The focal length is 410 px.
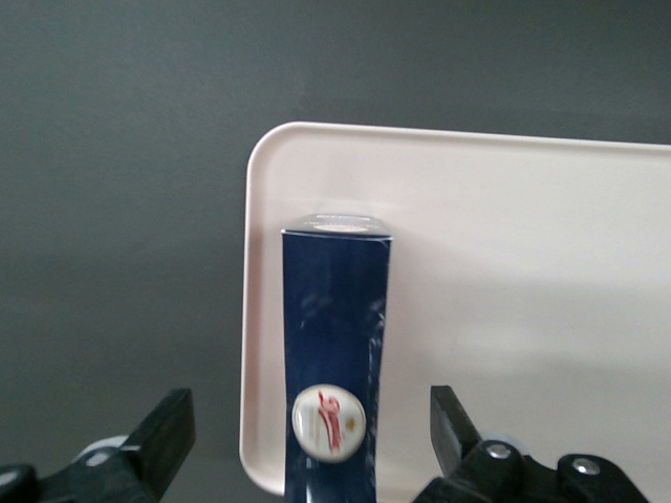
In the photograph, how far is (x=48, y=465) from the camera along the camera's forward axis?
342 millimetres

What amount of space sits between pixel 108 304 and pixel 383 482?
0.264m

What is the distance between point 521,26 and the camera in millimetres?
271

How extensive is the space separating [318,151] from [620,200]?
0.218 meters

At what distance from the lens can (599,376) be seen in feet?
1.011

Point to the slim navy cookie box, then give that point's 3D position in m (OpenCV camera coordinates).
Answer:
(336, 355), at (-0.001, 0.056, 0.229)

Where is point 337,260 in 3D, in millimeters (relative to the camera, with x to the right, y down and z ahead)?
(-1, 2, 222)

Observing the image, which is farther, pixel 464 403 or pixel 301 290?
pixel 464 403

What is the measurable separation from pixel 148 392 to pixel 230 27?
285 mm

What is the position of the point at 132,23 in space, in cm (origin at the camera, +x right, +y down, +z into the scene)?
(-14.5, -16.4, 28.4)

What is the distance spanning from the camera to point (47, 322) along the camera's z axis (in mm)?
323

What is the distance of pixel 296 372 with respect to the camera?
0.767ft

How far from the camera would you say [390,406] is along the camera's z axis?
32.2 centimetres

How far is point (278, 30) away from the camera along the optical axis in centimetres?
28.0

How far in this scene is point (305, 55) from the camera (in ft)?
0.923

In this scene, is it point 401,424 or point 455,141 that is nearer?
point 455,141

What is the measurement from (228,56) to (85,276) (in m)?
0.199

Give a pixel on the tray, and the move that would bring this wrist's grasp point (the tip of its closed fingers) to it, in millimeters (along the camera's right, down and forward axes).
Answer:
[502,241], offset (132, -64, 132)

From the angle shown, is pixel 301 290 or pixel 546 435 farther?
pixel 546 435
